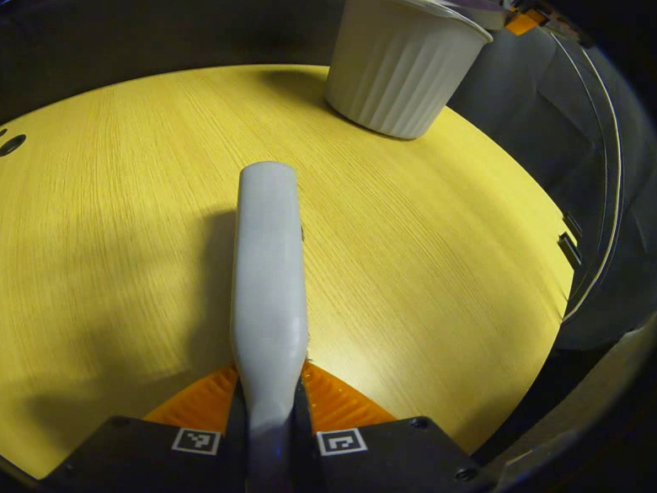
Operator: Does the spot at pixel column 249, row 186 fall at a range of less than 7 centimetres from the camera? Reply YES or NO.
Robot: NO
Operator: is the grey broom seen at column 269, row 270 further away than 30 centimetres from cam
Reply YES or NO.
Robot: NO
Operator: What's the distance from my viewpoint to the spot at pixel column 317, row 430? A rough figure will do.
Robot: It's 8 centimetres away.
Operator: What's the spatial distance between the spot at pixel column 406, row 201 and the desktop seen at column 88, row 254? A rough figure will do.
Robot: That's roughly 29 centimetres.
Operator: Guess how far the spot at pixel column 406, row 201 is from the lens. A rough figure will do.
Robot: The depth is 27 centimetres.
Operator: Which one is more in the foreground, the white ribbed garbage bin seen at column 403, row 60 or the desktop seen at column 88, row 254?
Robot: Looks like the desktop.
Operator: the camera and the spot at pixel column 419, row 138 more than 60 centimetres apart? Reply YES or NO.
Robot: NO
Operator: Of the spot at pixel column 474, row 150 and the spot at pixel column 219, row 233, which one is farther from the camera?
Robot: It's the spot at pixel column 474, row 150.
